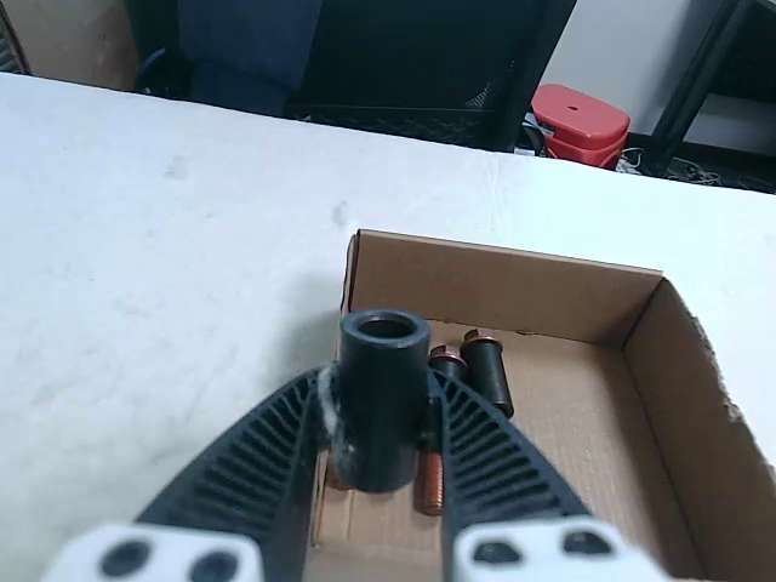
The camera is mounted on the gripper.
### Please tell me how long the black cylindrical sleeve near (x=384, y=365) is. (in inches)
1.6 in

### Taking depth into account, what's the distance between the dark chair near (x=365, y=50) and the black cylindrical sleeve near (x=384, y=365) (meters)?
0.557 m

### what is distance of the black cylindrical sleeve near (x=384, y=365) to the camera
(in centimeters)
11.3 cm

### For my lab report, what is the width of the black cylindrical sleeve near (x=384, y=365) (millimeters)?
19 mm

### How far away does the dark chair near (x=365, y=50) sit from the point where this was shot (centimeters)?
59.5 cm

